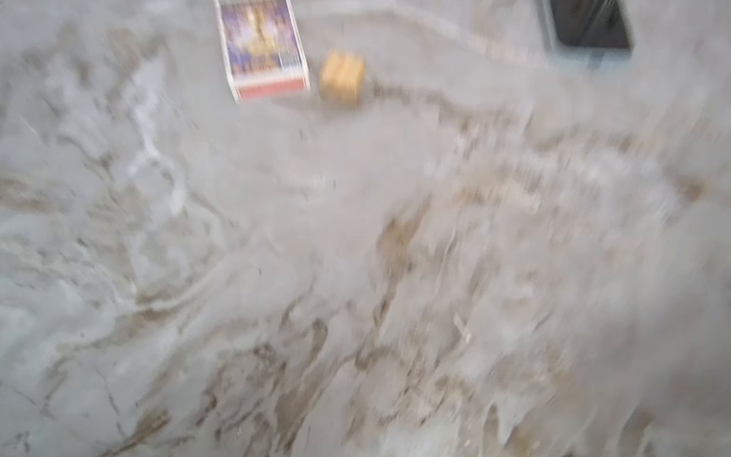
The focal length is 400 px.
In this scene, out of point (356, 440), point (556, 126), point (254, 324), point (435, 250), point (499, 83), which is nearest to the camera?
point (356, 440)

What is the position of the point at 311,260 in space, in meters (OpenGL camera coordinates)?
(-0.035, -0.022, -0.270)

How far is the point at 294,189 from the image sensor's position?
0.297 m

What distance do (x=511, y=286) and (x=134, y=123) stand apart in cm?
29.7

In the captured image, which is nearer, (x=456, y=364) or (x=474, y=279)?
(x=456, y=364)

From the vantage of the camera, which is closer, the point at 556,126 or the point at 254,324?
the point at 254,324

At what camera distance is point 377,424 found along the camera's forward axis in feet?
0.717

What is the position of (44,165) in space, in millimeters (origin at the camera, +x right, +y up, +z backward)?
(-223, 38, -308)

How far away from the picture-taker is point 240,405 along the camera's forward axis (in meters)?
0.226

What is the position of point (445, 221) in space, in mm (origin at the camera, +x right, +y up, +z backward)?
(58, 3, -283)

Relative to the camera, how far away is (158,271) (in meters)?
0.268

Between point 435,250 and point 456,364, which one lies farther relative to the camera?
point 435,250

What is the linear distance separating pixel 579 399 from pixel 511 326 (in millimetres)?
57

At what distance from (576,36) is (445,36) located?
11.4 centimetres

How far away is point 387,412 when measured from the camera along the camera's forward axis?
8.72 inches

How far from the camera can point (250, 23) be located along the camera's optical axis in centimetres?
34.9

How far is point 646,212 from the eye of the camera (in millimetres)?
284

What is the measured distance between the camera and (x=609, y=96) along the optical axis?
34.0 centimetres

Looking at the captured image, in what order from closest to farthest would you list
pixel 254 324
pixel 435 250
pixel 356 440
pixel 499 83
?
pixel 356 440 → pixel 254 324 → pixel 435 250 → pixel 499 83

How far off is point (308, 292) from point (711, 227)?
0.971 ft

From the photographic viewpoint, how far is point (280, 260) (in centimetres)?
27.0

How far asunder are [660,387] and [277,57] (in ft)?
1.128

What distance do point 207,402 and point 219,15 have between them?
280 millimetres
